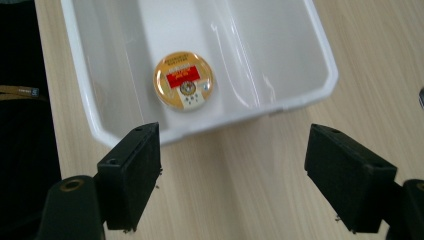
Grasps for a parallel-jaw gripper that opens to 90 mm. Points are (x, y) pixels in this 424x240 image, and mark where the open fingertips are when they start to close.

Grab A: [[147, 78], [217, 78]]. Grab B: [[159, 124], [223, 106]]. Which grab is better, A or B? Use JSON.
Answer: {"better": "A", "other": "slips"}

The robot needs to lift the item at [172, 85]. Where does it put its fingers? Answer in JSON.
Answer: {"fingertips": [[146, 84], [218, 86]]}

